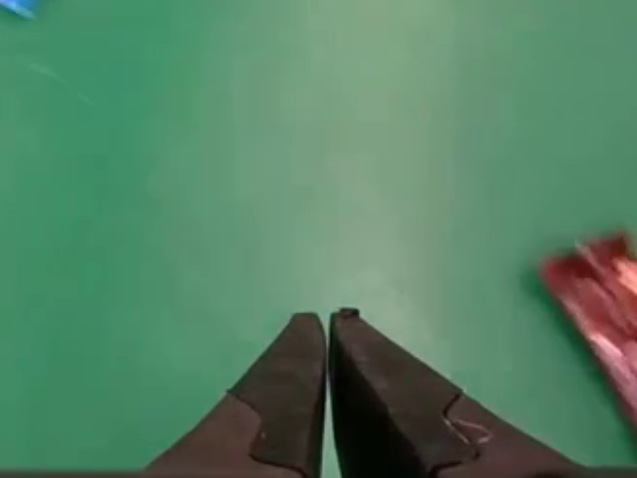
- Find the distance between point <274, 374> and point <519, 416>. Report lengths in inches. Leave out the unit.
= 6.6
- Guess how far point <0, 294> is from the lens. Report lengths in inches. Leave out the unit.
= 8.5
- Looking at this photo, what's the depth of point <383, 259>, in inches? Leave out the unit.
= 9.2
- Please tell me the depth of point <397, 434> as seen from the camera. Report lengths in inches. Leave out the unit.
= 2.7
